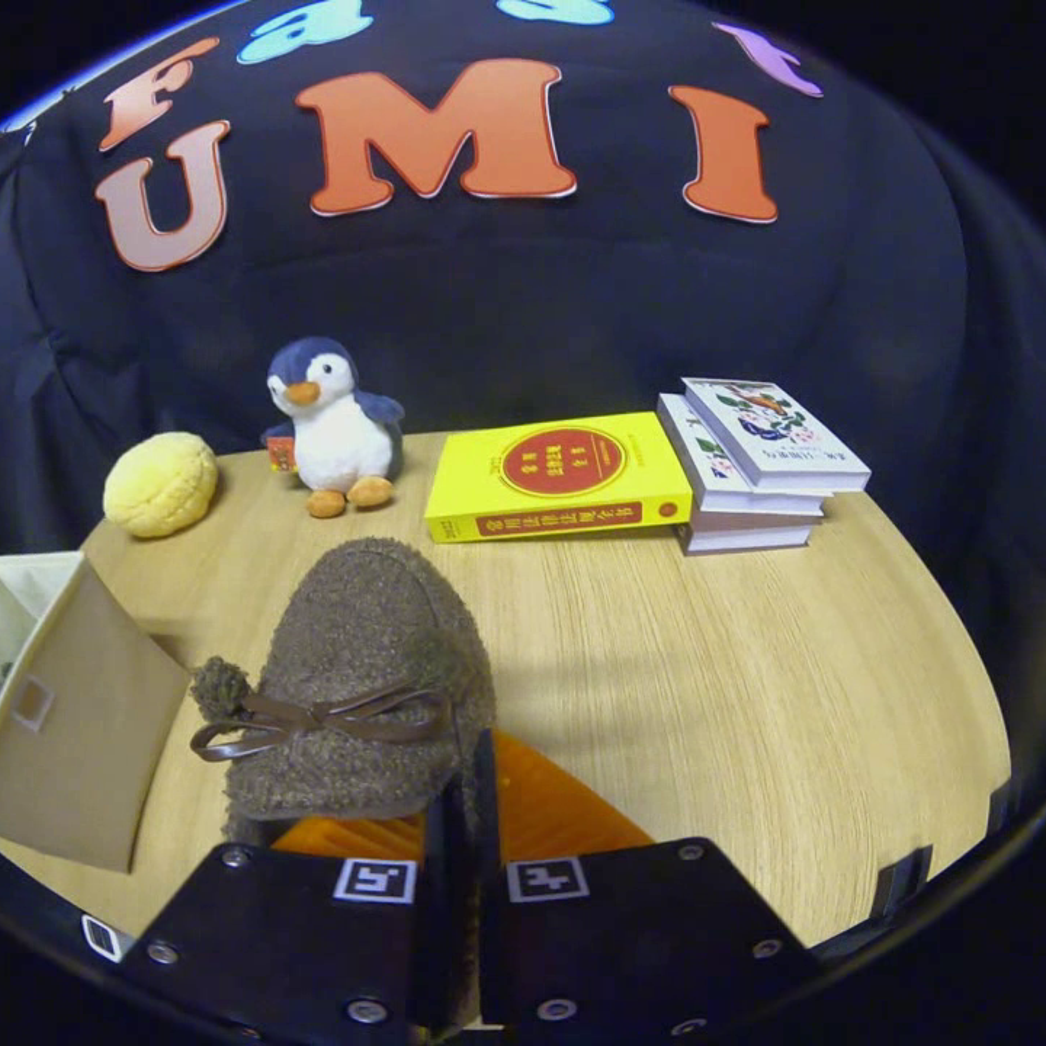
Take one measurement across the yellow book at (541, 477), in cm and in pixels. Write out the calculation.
Real size ≈ 26.0 cm
Endpoints: (433, 487), (681, 466)
Size in pixels = √((681 - 433)² + (487 - 466)²) = 249 px
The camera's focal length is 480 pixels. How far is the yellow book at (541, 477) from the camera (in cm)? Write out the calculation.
Distance = focal length × real size / size in pixels = 480 × 26.0 / 249 = 50.1 cm
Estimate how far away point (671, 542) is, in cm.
45.5
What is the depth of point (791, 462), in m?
0.39
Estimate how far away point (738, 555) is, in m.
0.43
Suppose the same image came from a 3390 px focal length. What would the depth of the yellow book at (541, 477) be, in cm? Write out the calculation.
Distance = focal length × real size / size in pixels = 3390 × 26.0 / 249 = 354.0 cm
